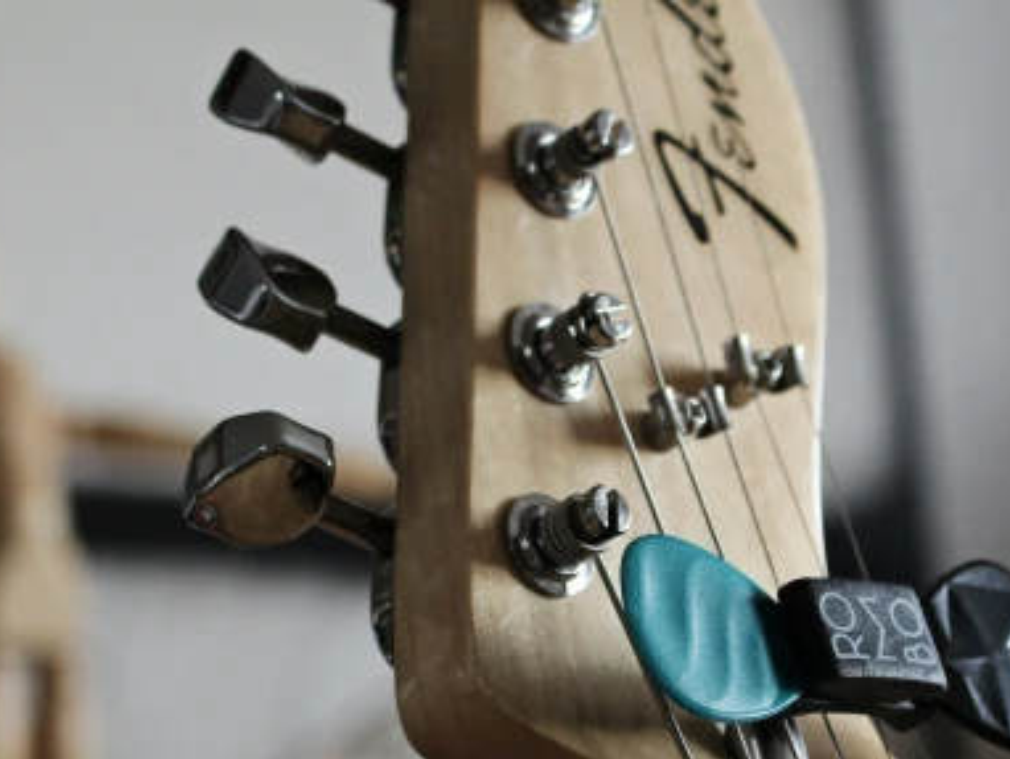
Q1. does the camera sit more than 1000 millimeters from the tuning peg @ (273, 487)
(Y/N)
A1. N

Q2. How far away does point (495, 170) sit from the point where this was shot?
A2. About 559 millimeters from the camera.

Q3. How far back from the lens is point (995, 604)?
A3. Estimated at 563 millimeters.

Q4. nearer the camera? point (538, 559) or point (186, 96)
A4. Going with point (538, 559).

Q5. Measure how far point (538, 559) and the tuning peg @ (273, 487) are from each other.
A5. Best guess: 42 millimeters.

